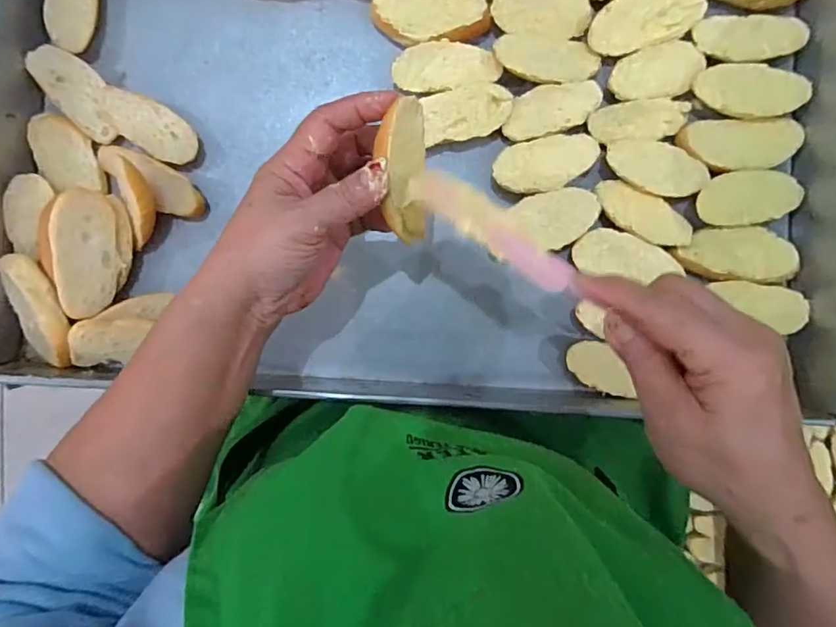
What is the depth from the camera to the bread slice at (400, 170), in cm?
28.7
